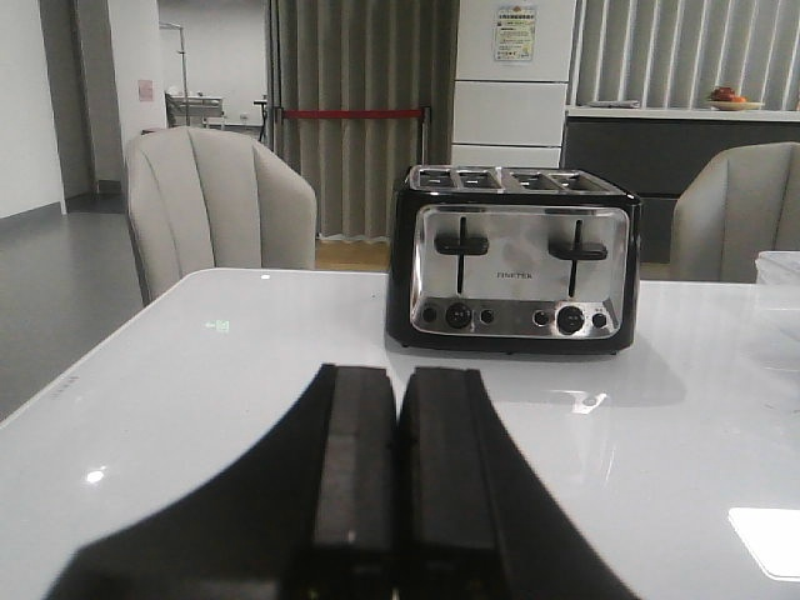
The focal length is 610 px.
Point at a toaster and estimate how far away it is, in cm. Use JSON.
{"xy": [513, 259], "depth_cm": 62.2}
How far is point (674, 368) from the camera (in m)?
0.64
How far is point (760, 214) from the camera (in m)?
1.65
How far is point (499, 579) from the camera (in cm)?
7.0
